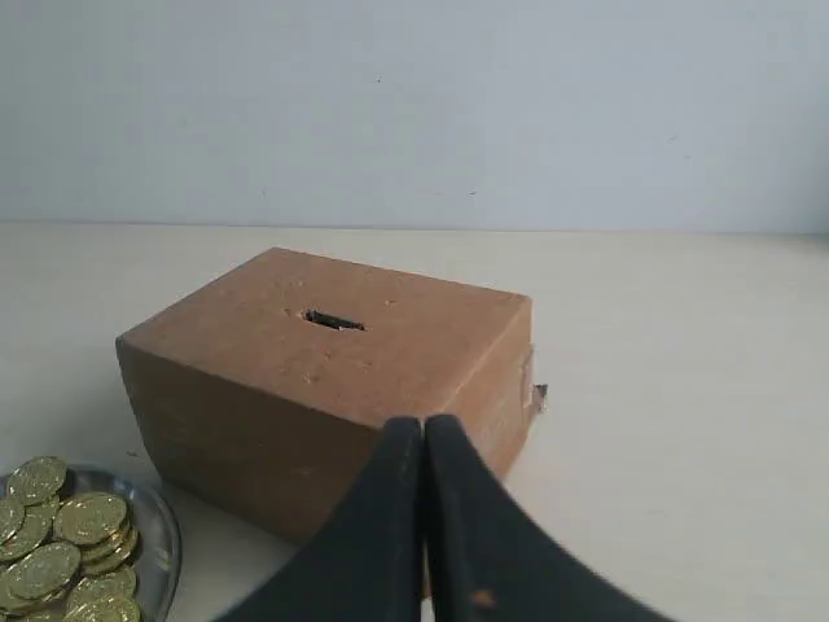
### If the gripper's fingertips can go 0.72 meters, is the plate at pixel (166,551) too far away to reach in a straight line? (Y/N)
N

### Which lateral direction in the image, right or left, should the box at pixel (261,390) be shifted to align with the gripper?
right

### In the image, going from the plate at pixel (166,551) to the box at pixel (261,390), is the direction up or down?
up

